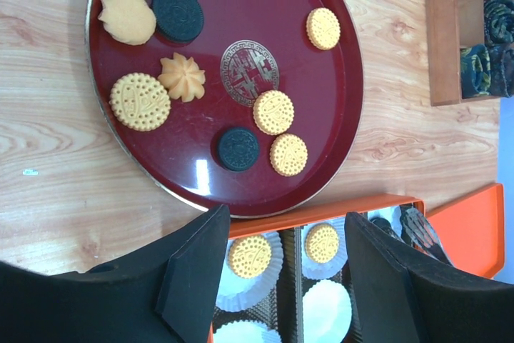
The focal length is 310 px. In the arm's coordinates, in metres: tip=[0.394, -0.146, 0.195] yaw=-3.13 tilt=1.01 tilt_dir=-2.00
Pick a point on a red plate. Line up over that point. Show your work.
Red plate: at (320, 76)
Going straight down, the gripper lands at: (186, 193)
Gap right in the picture ≈ 0.165 m
Gap up in the picture ≈ 0.142 m
Picture right, in the arm's axes = (cos(yaw), sin(yaw)) = (cos(-3.13), sin(-3.13)) = (-1.000, -0.012)
Picture up, in the arm's axes = (-sin(yaw), cos(yaw)) = (0.012, -1.000)
Move = gap right × picture right + gap up × picture up = 0.165 × (-1.000, -0.012) + 0.142 × (0.012, -1.000) = (-0.163, -0.144) m
Target = tip + move = (0.394, -0.146) + (-0.163, -0.144) = (0.231, -0.290) m
Distance to move = √((-0.163)² + (-0.144)²) = 0.217 m
Already lined up (within 0.02 m)? 0.217 ≥ 0.02, so no
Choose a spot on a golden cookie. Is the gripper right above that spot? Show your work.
Golden cookie: at (139, 101)
Going straight down, the gripper lands at: (186, 193)
Gap right in the picture ≈ -0.042 m
Gap up in the picture ≈ 0.078 m
Picture right, in the arm's axes = (cos(yaw), sin(yaw)) = (cos(-3.13), sin(-3.13)) = (-1.000, -0.012)
Picture up, in the arm's axes = (-sin(yaw), cos(yaw)) = (0.012, -1.000)
Move = gap right × picture right + gap up × picture up = -0.042 × (-1.000, -0.012) + 0.078 × (0.012, -1.000) = (0.043, -0.077) m
Target = tip + move = (0.394, -0.146) + (0.043, -0.077) = (0.437, -0.223) m
Distance to move = √(0.043² + (-0.077)²) = 0.088 m
Lined up (within 0.02 m)? 0.088 ≥ 0.02, so no
